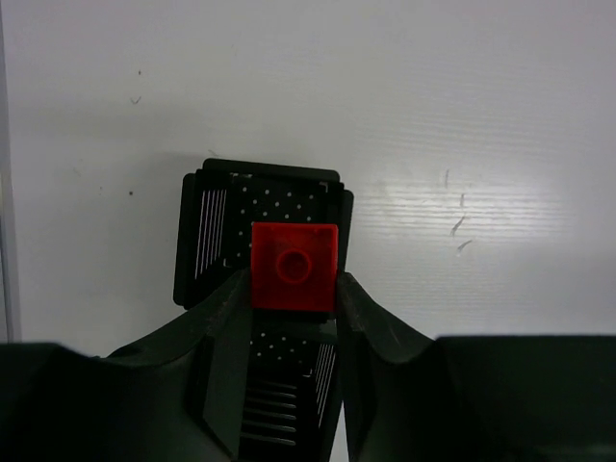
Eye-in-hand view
Compare the surface at (459, 233) with the surface at (356, 418): which one is closer to the camera?
=> surface at (356, 418)
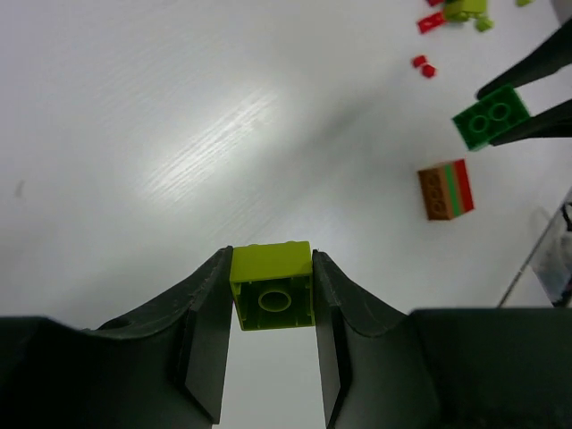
Compare the surface at (425, 79) with the surface at (525, 19): which one is closer to the camera?
=> surface at (425, 79)
